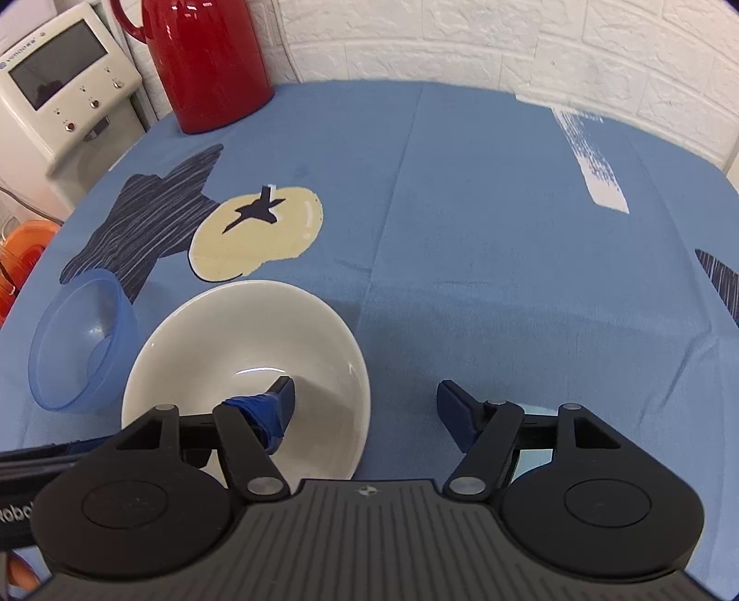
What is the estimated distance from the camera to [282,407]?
11.9 centimetres

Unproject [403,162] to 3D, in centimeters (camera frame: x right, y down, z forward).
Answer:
(2.9, -11.7, 27.5)

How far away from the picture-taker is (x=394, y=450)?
15.6 cm

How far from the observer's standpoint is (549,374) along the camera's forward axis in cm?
16.8

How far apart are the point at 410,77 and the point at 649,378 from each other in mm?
421

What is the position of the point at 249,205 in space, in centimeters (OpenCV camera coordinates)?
(-9.8, -7.8, 26.3)

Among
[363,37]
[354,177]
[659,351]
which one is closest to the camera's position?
[659,351]

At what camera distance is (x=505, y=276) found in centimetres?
20.4

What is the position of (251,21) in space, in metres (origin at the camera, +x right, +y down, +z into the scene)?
(-0.144, -0.340, 0.298)

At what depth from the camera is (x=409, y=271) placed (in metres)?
0.212

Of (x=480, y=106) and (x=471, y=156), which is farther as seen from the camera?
(x=480, y=106)

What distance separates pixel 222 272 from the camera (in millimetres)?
227

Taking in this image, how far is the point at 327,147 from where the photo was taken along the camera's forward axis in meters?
0.298

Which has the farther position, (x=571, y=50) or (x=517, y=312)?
(x=571, y=50)

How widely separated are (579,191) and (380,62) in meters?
0.296

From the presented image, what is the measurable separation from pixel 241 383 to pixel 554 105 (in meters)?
0.445

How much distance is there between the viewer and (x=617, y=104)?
305 mm

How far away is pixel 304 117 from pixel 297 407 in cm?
31.4

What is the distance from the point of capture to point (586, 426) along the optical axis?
2.92 inches

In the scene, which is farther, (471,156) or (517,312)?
(471,156)

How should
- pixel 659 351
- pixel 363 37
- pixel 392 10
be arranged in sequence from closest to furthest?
pixel 659 351 → pixel 392 10 → pixel 363 37

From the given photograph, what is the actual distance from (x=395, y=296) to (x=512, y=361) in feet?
0.254

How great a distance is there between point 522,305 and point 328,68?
40.1 cm
